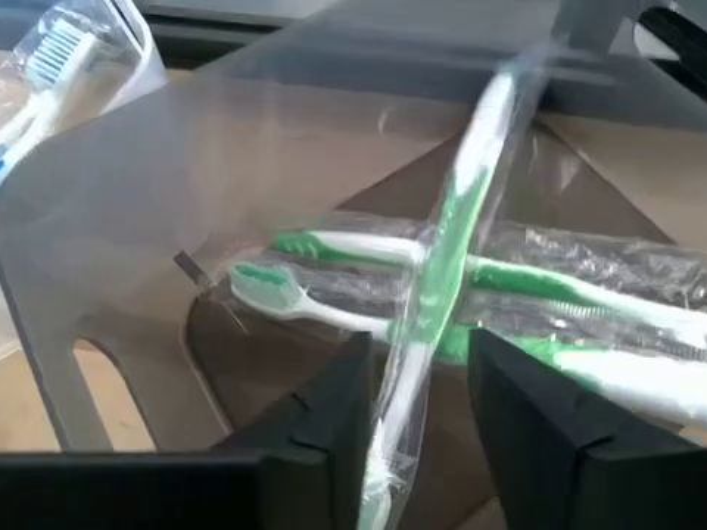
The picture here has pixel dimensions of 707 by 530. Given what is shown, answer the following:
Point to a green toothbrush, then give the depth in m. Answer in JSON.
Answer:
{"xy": [454, 221], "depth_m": 0.139}

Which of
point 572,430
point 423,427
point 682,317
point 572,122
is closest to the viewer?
point 572,430

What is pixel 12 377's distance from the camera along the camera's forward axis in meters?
0.177

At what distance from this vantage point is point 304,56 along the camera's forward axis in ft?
0.720

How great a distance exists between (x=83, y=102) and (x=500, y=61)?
18.4 cm

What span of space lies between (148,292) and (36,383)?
0.158 ft

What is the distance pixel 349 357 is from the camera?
0.292 feet

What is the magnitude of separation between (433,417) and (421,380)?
0.146 ft

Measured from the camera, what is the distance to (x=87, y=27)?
20.5 centimetres

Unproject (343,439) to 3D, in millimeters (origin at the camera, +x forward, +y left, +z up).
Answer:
(67, 1, -24)

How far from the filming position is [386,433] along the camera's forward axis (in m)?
0.112

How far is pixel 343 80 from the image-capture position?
0.219 m

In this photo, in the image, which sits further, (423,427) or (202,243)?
(202,243)

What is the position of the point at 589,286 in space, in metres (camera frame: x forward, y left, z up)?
(0.130, -0.066, -0.006)

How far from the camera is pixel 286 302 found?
16.3 centimetres

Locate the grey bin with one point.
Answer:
[122, 243]

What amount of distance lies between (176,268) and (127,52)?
0.378 ft

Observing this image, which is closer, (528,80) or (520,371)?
(520,371)

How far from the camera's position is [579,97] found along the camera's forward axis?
199 millimetres
